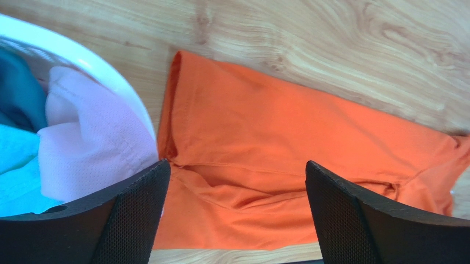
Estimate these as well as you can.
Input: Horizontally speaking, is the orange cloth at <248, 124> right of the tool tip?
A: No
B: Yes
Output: B
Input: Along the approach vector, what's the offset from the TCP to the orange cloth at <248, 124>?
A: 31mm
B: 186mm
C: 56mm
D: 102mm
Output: D
